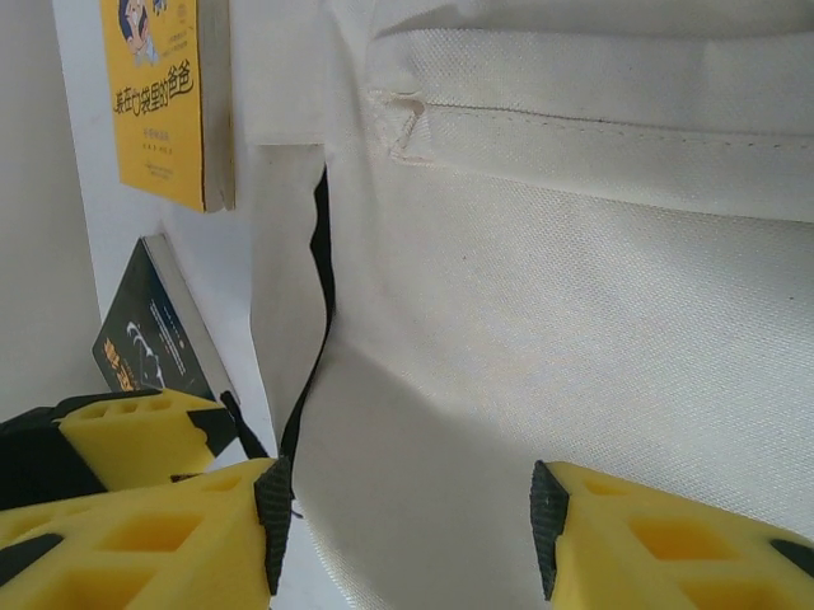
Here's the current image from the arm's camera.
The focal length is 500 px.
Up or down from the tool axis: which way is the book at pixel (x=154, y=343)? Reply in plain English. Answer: In the tool frame, pointing straight at the book at pixel (x=154, y=343) requires the gripper to move down.
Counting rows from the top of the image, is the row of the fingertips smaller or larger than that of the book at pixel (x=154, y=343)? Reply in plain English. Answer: The row number is larger for the fingertips.
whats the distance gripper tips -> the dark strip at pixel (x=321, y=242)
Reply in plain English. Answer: Measured from the fingertips, the dark strip at pixel (x=321, y=242) is 13.1 centimeters away.
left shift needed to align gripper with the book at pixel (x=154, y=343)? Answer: yes
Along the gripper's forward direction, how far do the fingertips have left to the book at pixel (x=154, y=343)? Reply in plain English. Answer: In the pointing direction, the distance still to close between the jaws and the book at pixel (x=154, y=343) is 26.6 centimeters.
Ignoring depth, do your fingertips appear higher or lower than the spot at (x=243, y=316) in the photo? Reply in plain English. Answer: In the photo, the fingertips appear lower than the spot at (x=243, y=316).
